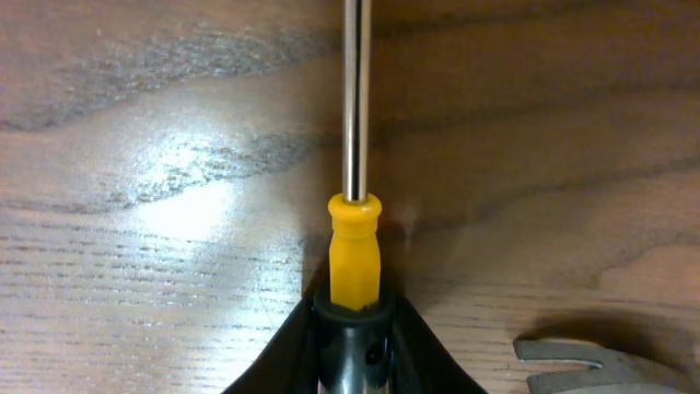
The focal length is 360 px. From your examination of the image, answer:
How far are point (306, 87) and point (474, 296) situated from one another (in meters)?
0.067

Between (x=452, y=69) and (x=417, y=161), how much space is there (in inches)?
0.76

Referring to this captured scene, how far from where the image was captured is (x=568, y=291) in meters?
0.092

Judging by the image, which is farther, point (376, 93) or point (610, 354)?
point (610, 354)

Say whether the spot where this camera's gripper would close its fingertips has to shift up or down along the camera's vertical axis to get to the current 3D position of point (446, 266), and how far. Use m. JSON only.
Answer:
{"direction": "up", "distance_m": 0.017}

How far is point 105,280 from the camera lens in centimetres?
9.2

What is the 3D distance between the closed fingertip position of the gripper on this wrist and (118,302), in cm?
6.2

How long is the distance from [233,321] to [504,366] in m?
0.081

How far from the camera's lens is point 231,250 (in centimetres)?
8.6

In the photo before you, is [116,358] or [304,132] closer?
[304,132]

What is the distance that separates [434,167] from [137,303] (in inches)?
3.36

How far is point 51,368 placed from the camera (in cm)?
10.9

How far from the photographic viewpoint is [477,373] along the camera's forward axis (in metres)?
0.108

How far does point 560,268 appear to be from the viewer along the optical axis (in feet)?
0.289

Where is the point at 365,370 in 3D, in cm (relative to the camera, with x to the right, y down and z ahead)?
(0.4, 4.0, 8.0)

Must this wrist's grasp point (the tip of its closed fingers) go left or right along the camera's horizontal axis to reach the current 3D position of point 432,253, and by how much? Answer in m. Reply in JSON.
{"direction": "right", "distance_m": 0.021}

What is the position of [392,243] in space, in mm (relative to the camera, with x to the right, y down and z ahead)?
(11, 11, 85)

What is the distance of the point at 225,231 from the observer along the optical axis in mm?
84

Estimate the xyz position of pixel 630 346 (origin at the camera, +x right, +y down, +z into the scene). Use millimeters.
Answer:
(82, 43, 101)

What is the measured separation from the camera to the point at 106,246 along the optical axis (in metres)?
0.086

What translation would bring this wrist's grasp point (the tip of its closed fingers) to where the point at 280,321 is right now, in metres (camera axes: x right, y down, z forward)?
(-0.018, 0.000, 0.003)

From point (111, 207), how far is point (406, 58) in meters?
0.073

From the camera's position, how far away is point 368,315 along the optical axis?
7.8 cm

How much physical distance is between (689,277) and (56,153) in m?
0.152
